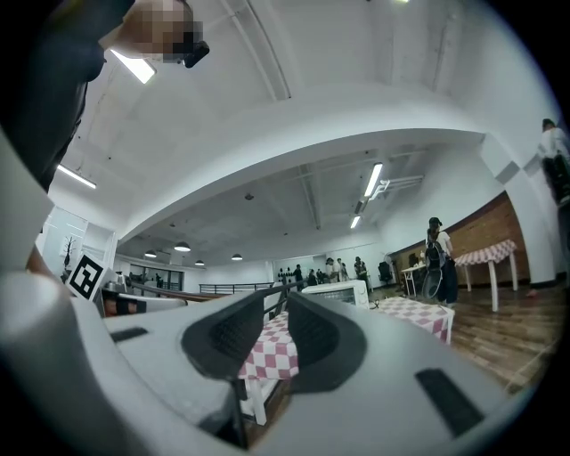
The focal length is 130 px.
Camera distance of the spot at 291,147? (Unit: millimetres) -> Approximately 1131 mm.
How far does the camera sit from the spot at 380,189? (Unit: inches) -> Somewhere near 111.0 in.
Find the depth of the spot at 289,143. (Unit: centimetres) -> Looks like 115.9 cm.
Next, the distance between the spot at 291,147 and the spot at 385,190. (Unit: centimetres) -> It's about 299.5 cm.
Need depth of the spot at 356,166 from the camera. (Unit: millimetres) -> The spot at 356,166 sits about 2959 mm away.
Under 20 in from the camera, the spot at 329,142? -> no
